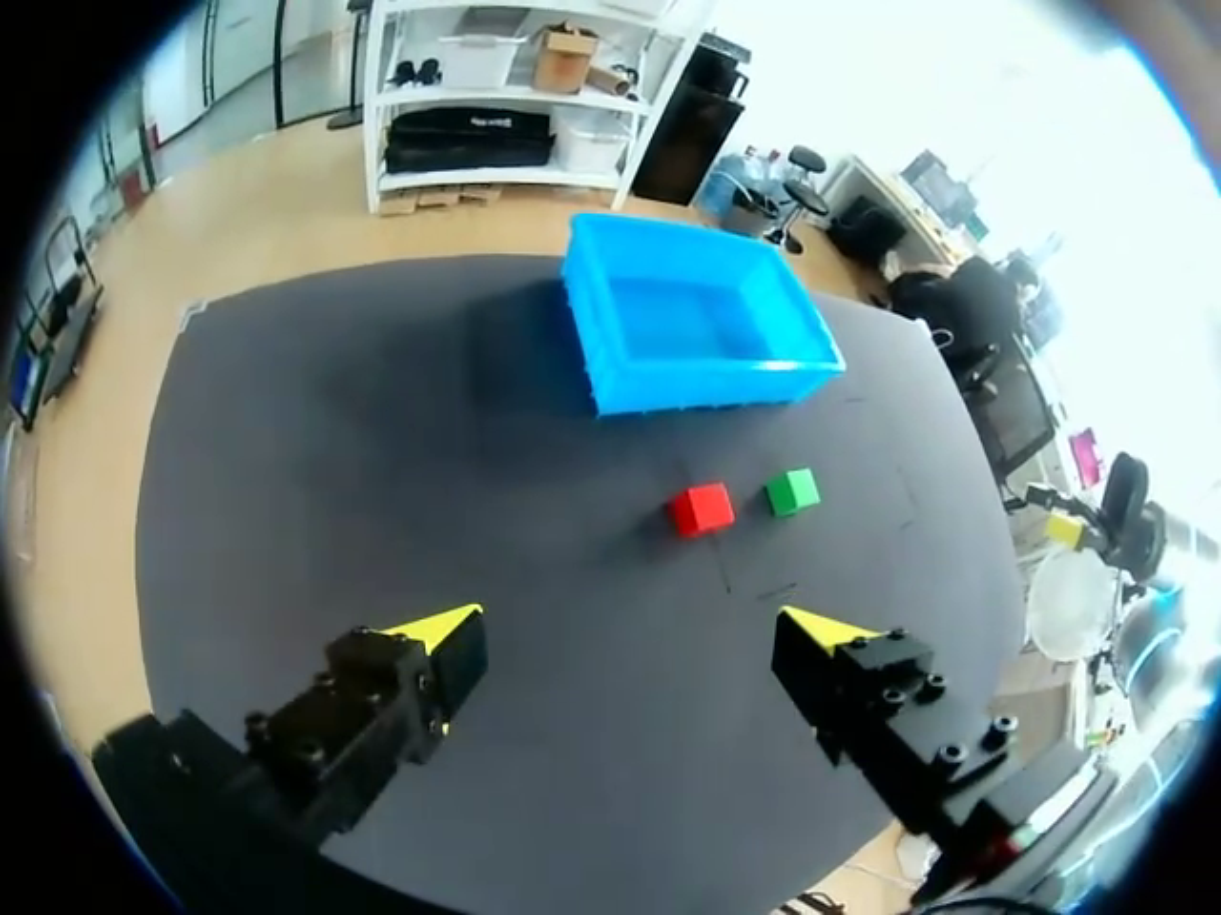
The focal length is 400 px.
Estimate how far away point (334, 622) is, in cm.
18.6
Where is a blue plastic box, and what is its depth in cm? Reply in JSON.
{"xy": [693, 315], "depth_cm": 37.5}
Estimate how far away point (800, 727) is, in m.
0.255
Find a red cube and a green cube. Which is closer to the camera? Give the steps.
Red cube: at (701, 509), depth ~ 26.8 cm
Green cube: at (794, 490), depth ~ 29.8 cm
Comparison: 26.8 < 29.8
Closer to the camera: red cube
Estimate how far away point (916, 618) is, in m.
0.336
